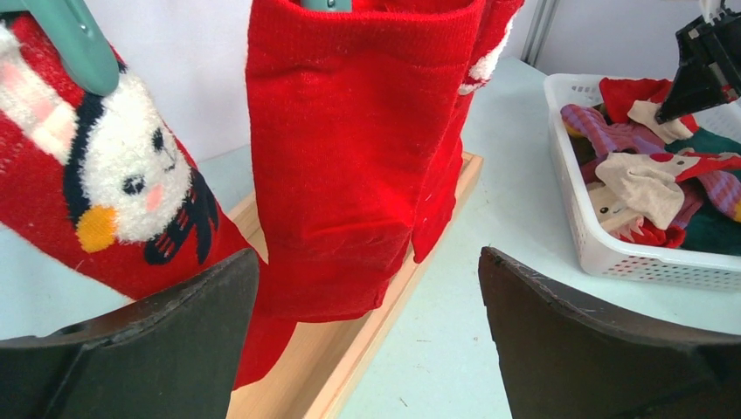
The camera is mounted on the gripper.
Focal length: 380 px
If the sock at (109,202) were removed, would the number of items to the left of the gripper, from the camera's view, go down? yes
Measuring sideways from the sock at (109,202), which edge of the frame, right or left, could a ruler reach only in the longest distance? right
